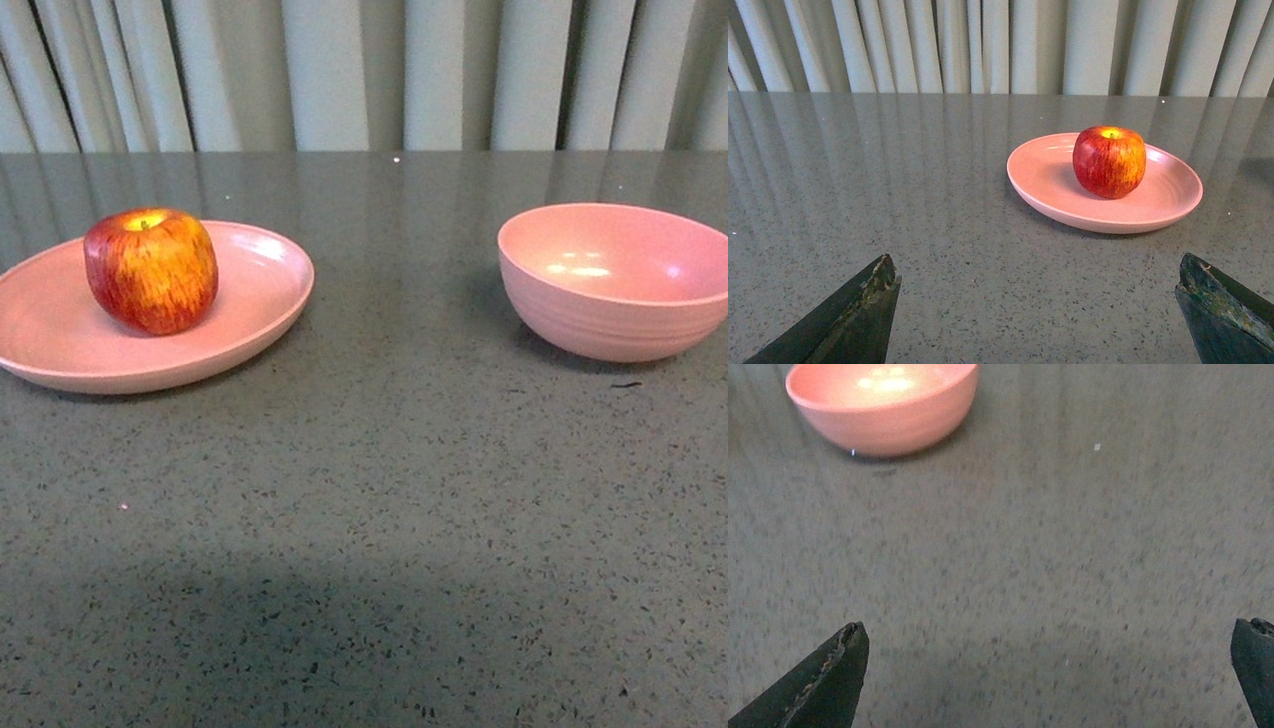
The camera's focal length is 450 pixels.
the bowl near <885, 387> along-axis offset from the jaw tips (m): 0.306
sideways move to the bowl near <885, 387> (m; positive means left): 0.104
